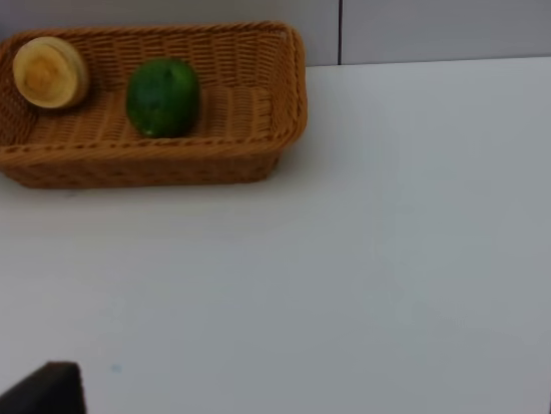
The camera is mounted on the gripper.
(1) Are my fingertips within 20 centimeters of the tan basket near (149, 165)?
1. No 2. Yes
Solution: 1.
